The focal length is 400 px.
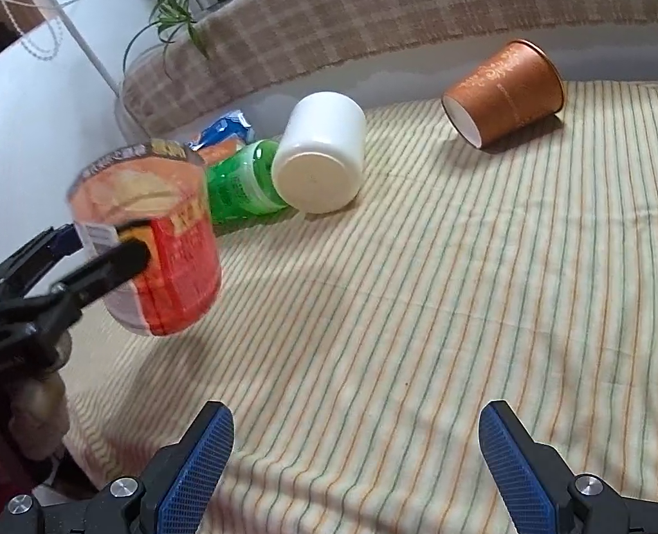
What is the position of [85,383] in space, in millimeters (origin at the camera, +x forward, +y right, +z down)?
(337, -251, 112)

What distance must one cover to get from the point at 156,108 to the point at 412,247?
21.44 inches

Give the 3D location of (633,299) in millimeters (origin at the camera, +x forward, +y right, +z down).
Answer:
(154, 151, 13)

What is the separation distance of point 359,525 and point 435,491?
38mm

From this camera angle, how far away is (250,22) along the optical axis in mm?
413

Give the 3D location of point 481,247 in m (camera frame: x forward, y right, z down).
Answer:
(0.225, 0.091, -0.013)

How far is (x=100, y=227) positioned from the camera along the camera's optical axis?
165mm

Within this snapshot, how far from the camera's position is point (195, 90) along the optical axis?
53.1 cm

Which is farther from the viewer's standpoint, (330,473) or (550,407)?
(330,473)

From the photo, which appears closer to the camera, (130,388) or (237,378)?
(237,378)

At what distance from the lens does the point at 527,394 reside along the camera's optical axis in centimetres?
15.6

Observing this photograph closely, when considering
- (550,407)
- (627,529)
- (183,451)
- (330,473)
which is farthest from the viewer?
(330,473)

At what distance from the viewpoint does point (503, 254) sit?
21.4 centimetres

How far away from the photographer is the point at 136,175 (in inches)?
7.09

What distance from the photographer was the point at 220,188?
342 mm

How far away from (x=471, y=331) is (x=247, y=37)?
1.441 ft

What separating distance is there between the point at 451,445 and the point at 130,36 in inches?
31.31

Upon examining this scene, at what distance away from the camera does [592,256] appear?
18.3 centimetres

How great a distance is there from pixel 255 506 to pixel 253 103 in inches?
19.57

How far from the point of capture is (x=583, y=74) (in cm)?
30.2

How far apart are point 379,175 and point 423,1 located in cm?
19.5

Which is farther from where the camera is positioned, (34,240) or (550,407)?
(34,240)

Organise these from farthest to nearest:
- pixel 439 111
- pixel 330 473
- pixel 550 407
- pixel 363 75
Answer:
pixel 363 75 → pixel 439 111 → pixel 330 473 → pixel 550 407
